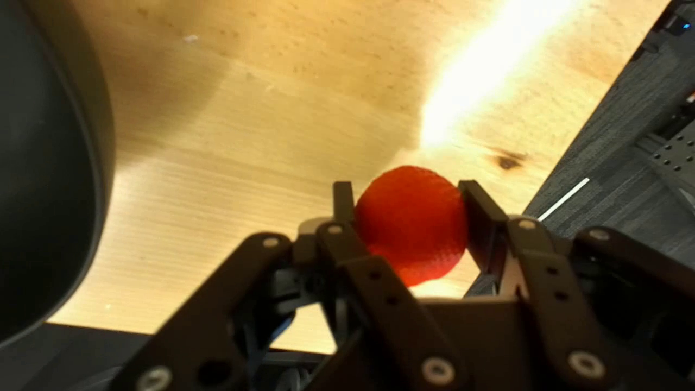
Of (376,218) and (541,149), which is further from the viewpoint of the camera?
(541,149)

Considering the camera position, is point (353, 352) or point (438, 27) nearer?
point (353, 352)

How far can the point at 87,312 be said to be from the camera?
21.3 centimetres

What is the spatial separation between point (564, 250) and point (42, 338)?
1.551 meters

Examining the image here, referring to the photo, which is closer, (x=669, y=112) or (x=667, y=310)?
(x=667, y=310)

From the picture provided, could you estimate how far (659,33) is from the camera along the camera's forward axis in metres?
1.115

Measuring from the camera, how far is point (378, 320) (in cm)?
7.9

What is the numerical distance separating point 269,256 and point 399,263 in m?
0.051

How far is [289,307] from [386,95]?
0.099 m

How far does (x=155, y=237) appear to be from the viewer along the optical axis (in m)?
0.194

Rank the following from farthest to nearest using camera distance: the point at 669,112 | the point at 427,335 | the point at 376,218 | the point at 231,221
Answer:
the point at 669,112
the point at 231,221
the point at 376,218
the point at 427,335

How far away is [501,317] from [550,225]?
155.6cm

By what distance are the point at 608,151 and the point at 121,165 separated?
1499 millimetres

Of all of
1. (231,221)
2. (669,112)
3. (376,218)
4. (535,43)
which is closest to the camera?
(376,218)

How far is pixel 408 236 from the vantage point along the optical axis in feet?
0.457

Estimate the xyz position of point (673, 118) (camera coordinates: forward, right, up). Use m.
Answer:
(1.263, 1.029, 0.252)

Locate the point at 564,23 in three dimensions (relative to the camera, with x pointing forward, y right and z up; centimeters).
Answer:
(16.5, 9.0, 7.2)

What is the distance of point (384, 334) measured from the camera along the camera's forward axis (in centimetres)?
7.5

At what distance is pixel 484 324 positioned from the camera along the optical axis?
0.288ft

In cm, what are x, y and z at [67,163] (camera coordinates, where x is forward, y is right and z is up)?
(16.0, -11.3, 1.4)

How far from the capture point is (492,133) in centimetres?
19.0

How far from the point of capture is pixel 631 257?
0.359ft

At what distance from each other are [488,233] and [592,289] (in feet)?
0.110
